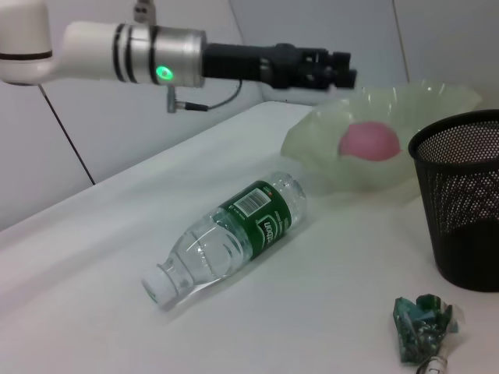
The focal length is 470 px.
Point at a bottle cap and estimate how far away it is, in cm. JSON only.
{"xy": [158, 284], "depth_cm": 41.7}
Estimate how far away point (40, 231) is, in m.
0.73
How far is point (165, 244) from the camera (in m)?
0.56
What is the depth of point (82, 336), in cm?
45.0
